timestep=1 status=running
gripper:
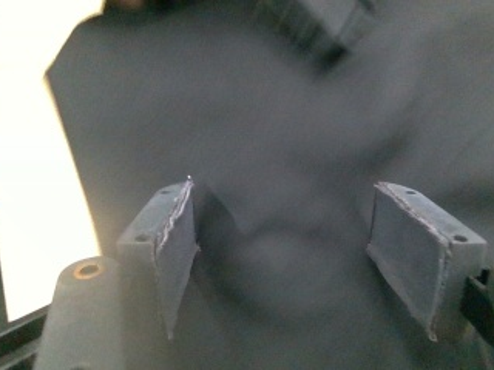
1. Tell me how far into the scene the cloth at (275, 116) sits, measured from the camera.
19.4 centimeters
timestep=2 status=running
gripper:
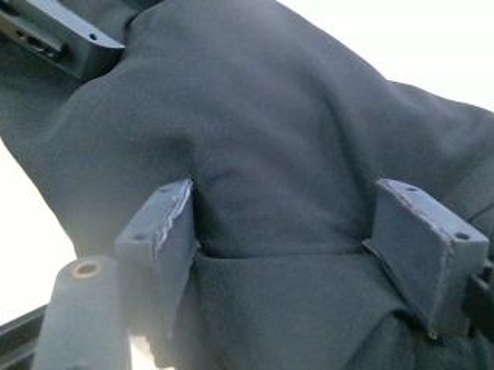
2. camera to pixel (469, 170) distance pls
11.0 centimeters
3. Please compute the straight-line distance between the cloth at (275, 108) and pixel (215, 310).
6.9 centimeters
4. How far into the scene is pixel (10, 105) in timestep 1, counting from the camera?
22.8 centimeters
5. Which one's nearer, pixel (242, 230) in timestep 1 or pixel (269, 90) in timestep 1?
Pixel (242, 230) in timestep 1
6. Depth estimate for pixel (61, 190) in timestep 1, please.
18.4 centimeters
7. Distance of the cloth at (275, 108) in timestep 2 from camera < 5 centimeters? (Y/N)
N
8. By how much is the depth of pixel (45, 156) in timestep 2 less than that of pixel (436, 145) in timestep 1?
5.1 centimeters
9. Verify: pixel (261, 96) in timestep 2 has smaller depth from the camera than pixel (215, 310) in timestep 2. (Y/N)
N
